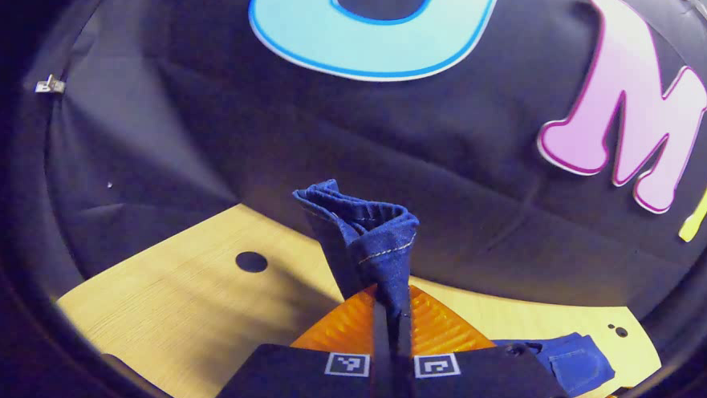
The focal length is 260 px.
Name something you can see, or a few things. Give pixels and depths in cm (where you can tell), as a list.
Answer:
- jeans (367, 242): 12.4 cm
- table (179, 302)

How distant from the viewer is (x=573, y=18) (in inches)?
5.32

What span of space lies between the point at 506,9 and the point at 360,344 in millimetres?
340

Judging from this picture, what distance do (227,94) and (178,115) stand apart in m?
0.16

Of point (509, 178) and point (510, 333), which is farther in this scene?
point (510, 333)

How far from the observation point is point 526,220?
0.991 feet

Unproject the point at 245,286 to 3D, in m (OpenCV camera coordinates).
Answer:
(-0.163, 0.150, 0.339)

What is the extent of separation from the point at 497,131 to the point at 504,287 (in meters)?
0.35

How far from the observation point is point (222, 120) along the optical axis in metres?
0.36

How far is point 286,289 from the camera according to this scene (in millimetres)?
363

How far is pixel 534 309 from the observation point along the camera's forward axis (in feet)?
1.36

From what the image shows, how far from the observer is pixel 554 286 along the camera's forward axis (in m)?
0.37

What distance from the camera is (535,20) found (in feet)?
0.52

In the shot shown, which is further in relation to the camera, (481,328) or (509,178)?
(481,328)

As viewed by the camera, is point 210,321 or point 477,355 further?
point 210,321

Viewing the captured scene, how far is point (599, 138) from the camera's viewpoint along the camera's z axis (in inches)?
7.98

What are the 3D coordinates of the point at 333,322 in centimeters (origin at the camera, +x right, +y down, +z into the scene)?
(-1.1, 6.2, 10.2)

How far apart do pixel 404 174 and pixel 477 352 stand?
0.887ft
